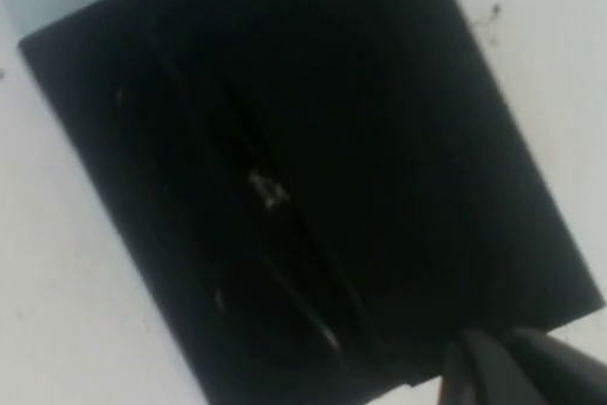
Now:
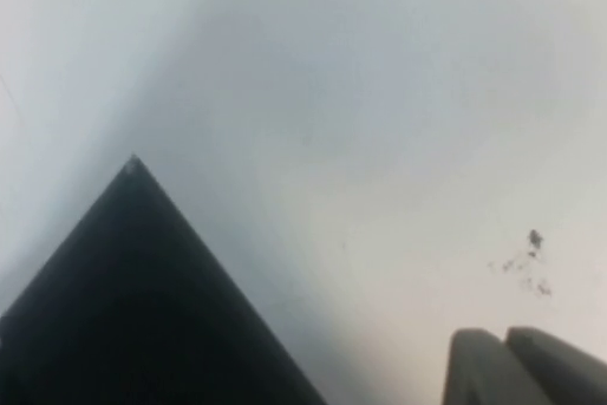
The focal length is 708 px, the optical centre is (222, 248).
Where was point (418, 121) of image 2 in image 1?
out of view
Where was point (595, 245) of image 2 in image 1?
[530, 31]
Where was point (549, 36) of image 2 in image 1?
out of view
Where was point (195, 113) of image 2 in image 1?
out of view
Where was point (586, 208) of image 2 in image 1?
[530, 8]
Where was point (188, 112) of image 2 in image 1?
out of view
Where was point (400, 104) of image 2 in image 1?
out of view
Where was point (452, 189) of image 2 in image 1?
out of view
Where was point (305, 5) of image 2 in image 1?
out of view
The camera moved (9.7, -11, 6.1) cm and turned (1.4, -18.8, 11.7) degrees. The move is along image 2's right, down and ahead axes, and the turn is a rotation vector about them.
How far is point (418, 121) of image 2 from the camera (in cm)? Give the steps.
Match in image 1: out of view, so can't triangulate
Estimated depth: about 18.5 cm
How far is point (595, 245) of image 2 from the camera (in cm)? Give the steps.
Match in image 1: (530, 31)
Lens distortion: small
Corrected for the turn = (530, 31) rotated by (-1.4, 18.8, -11.7) degrees = (793, -93)
Disparity in y = -93 - 245 = -338 px
Pixels from centre = -93 - 248 = -341 px
Depth = (focal length * move down - pixels from centre * move ahead) / disparity = (708 * (-11) - (-341) * 6.1) / (-338) = (-7788 - (-2080.1)) / (-338) = -5707.9 / (-338) = 16.9 cm
